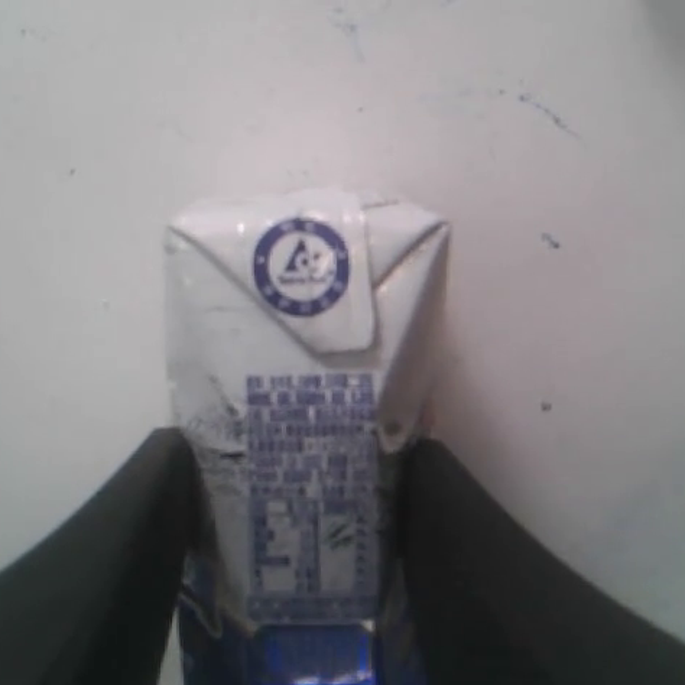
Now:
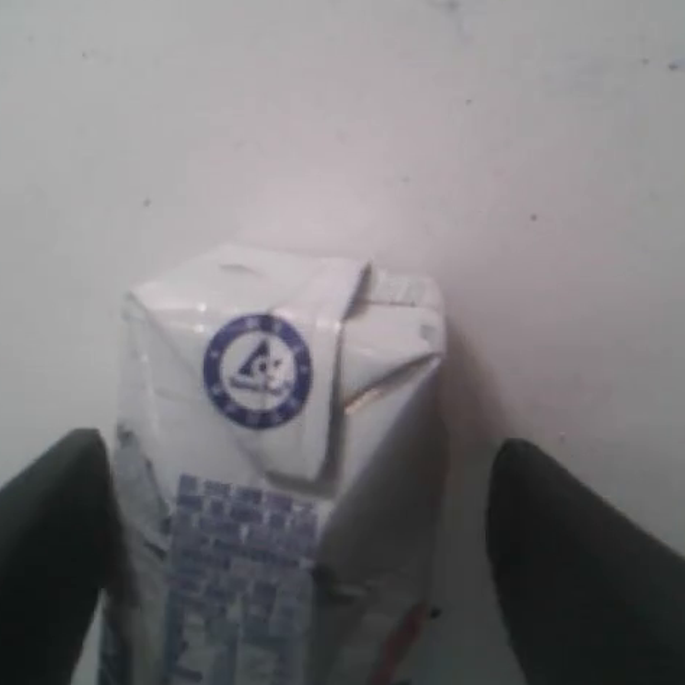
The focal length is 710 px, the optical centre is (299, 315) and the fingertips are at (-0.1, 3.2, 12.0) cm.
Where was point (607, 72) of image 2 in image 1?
[472, 98]
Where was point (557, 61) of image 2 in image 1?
[434, 84]
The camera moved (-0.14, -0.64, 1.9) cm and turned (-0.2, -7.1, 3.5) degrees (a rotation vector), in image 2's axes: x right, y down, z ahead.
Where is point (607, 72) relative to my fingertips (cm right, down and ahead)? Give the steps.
Match in image 1: (472, 98)
Lens distortion: small
Without the rotation = (472, 98) rotated by (0.2, 7.1, -3.5) degrees = (554, 74)
Shift in x = 554 - 607 = -53 px
Pixels from centre = 554 - 299 = 255 px
Depth = (focal length · move right - pixels from centre · move ahead) / shift = (710 · (-0.14) - 255 · 1.9) / (-53) = (-99.4 - 484.5) / (-53) = -583.9 / (-53) = 11.0 cm
Right of the camera = (x - centre x) · depth / focal length = (607 - 299) · 11.0 / 710 = 4.8 cm
Down from the camera = (y - centre y) · depth / focal length = (72 - 315) · 11.0 / 710 = -3.8 cm
Offset = (right, down, depth) - fingertips = (4.8, -3.8, 11.0) - (-0.1, 3.2, 12.0) = (4.9, -7.0, -1.0) cm
Between the fingers? no
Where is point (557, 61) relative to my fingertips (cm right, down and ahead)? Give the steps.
Match in image 1: (434, 84)
Lens distortion: small
Without the rotation = (434, 84) rotated by (0.2, 7.1, -3.5) degrees = (513, 63)
Shift in x = 513 - 557 = -44 px
Pixels from centre = 513 - 299 = 214 px
Depth = (focal length · move right - pixels from centre · move ahead) / shift = (710 · (-0.14) - 214 · 1.9) / (-44) = (-99.4 - 406.6) / (-44) = -506 / (-44) = 11.5 cm
Right of the camera = (x - centre x) · depth / focal length = (557 - 299) · 11.5 / 710 = 4.2 cm
Down from the camera = (y - centre y) · depth / focal length = (61 - 315) · 11.5 / 710 = -4.1 cm
Offset = (right, down, depth) - fingertips = (4.2, -4.1, 11.5) - (-0.1, 3.2, 12.0) = (4.3, -7.3, -0.5) cm
Between the fingers? no
